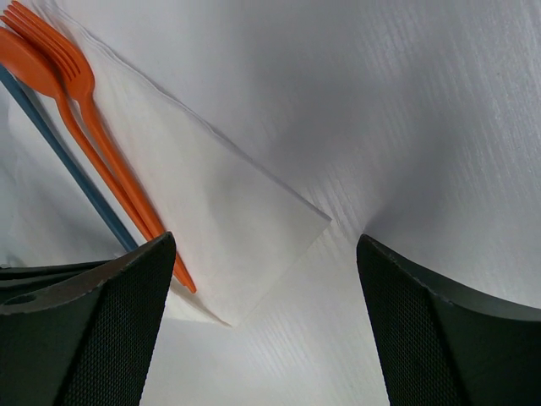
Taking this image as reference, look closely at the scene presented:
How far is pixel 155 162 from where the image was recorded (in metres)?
0.18

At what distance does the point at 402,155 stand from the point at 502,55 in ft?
0.14

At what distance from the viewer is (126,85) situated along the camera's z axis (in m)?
0.17

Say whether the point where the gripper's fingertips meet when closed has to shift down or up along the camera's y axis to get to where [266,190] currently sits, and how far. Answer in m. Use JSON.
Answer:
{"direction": "up", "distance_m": 0.024}

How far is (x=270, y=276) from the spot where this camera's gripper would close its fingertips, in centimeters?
4.1

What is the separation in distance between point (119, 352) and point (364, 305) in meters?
0.12

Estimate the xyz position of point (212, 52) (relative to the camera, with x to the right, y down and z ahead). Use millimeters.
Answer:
(-25, -64, 140)

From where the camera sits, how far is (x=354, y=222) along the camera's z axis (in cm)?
14.7

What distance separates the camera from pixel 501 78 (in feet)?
0.34

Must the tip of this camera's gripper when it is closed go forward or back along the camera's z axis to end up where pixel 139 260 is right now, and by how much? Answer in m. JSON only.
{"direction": "back", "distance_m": 0.039}

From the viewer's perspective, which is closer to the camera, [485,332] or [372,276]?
[485,332]

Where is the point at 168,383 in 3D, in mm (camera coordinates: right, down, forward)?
(-96, 168, 305)

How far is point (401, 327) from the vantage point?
101 millimetres

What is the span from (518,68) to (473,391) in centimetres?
9.2

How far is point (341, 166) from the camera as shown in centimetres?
13.8

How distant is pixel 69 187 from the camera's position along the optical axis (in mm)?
229

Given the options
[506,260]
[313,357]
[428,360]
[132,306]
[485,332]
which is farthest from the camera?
[313,357]

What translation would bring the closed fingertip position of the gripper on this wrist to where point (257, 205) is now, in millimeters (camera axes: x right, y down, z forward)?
(-4, -17, 16)

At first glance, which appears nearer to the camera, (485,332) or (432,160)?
(485,332)

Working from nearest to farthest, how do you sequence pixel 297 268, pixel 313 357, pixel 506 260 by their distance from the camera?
pixel 506 260 < pixel 297 268 < pixel 313 357

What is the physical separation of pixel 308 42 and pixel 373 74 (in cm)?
2.6

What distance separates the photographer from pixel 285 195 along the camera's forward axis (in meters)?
0.16

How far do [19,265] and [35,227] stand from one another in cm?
8.5

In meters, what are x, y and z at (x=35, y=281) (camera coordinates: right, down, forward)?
(-0.137, 0.045, 0.189)

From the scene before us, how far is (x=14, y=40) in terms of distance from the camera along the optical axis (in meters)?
0.17

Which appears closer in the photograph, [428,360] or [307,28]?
[428,360]

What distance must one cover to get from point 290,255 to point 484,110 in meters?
0.10
